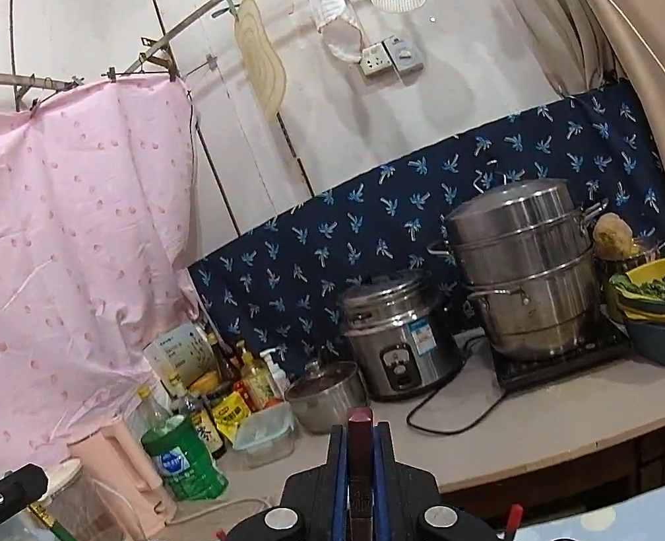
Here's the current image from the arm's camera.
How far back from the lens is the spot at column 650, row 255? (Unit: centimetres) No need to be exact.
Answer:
Around 70 cm.
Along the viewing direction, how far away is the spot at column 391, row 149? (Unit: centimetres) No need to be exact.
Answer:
Around 117 cm.
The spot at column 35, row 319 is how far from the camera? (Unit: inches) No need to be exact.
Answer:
Around 28 in.
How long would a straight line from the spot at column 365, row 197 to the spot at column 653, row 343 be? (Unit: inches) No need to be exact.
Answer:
Around 31 in.
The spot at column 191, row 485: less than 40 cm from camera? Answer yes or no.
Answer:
No.
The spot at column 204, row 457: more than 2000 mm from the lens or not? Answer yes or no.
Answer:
No.
